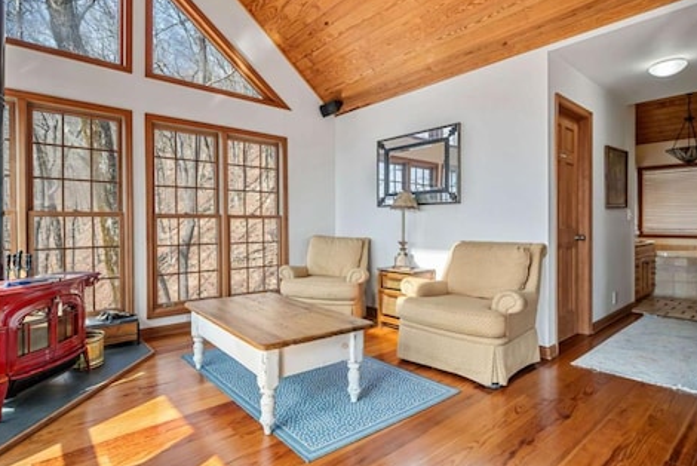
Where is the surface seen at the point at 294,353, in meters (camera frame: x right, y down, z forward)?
(-0.30, 0.65, 2.17)

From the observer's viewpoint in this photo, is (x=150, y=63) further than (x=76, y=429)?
Yes

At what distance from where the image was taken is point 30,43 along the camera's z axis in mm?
3058

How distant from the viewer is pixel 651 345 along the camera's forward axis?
12.2 ft

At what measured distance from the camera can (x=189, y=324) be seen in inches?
157

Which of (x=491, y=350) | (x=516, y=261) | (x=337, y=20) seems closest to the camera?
(x=491, y=350)

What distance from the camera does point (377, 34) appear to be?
13.0 feet

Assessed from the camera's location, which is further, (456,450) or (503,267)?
(503,267)

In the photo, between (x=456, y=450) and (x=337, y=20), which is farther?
(x=337, y=20)

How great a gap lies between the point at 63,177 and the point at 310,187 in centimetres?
267

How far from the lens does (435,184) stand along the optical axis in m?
4.17

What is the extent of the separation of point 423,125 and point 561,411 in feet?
9.35

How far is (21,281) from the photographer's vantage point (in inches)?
85.9

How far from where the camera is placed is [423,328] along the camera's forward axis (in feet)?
10.2

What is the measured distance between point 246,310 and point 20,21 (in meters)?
3.04

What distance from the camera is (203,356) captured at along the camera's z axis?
10.4 ft

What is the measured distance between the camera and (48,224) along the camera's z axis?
3.24m

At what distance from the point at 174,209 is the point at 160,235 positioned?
0.29 metres

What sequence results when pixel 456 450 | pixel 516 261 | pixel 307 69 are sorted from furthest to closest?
1. pixel 307 69
2. pixel 516 261
3. pixel 456 450

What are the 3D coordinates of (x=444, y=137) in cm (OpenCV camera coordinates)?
(93, -95, 407)

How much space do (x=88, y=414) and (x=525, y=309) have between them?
115 inches

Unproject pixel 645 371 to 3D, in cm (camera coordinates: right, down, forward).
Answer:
(209, 98, 309)

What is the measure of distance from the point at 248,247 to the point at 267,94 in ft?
5.97
